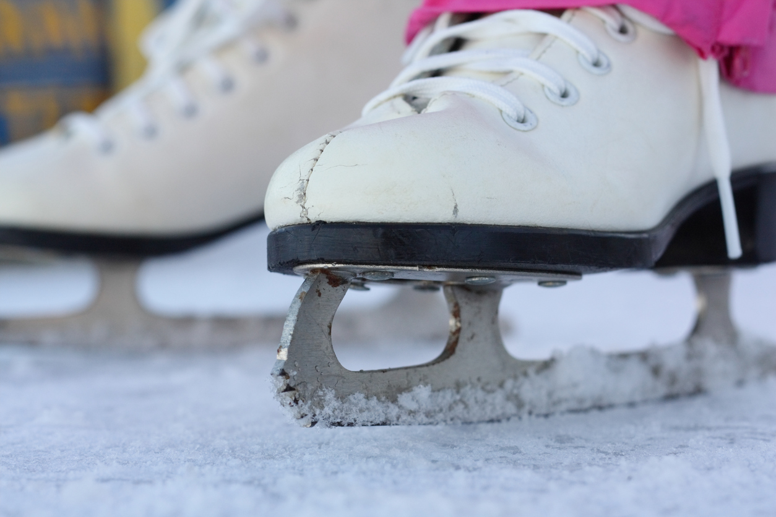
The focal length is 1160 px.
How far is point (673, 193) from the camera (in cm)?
38.3
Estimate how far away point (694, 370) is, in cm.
43.0
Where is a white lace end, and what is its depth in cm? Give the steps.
Pixel: (718, 150)
Edge pixels: (706, 59), (736, 257)
Span in pixels = sqrt((736 - 706)^2 + (257 - 59)^2) = 200 px
Physical span ≈ 6.8 cm
Distance = focal length * physical span / span in pixels = 1160 * 6.8 / 200 = 39.4 cm
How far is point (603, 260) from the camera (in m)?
0.349
